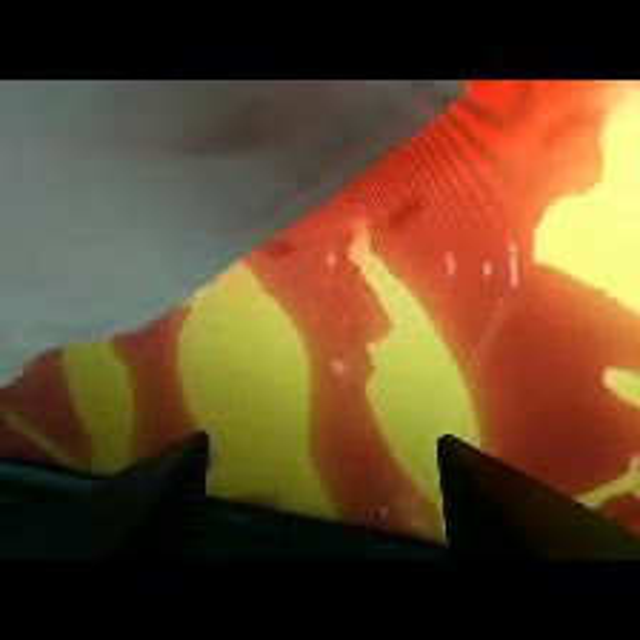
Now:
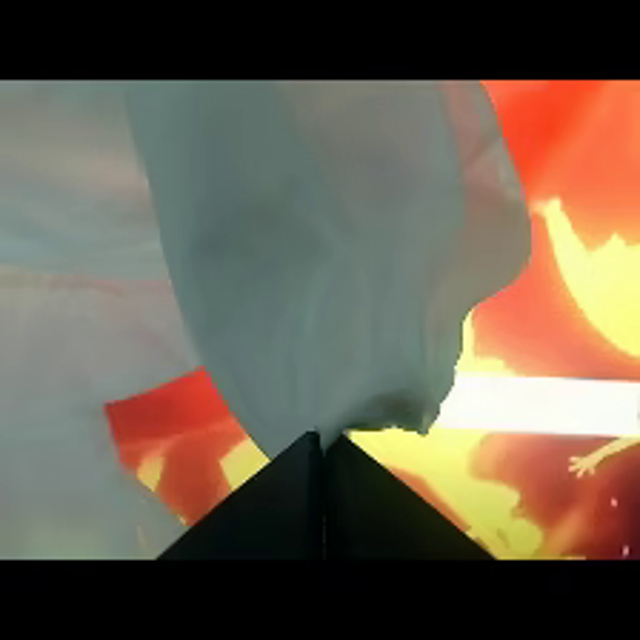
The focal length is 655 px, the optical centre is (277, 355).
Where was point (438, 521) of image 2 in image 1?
on the gripper
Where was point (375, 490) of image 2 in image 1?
on the gripper
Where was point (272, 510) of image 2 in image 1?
on the gripper
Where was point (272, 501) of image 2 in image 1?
on the gripper
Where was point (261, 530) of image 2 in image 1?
on the gripper
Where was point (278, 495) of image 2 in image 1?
on the gripper
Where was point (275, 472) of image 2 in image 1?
on the gripper
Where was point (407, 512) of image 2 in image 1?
on the gripper
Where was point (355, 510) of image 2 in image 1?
on the gripper
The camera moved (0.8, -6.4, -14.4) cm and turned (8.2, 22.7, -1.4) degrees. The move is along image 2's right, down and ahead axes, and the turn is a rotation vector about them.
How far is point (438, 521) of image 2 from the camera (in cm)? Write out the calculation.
In image 1: it moves with the camera, so can't triangulate
Estimated depth ≈ 11.3 cm
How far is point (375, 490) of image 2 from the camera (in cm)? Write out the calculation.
In image 1: it moves with the camera, so can't triangulate
Estimated depth ≈ 12.8 cm
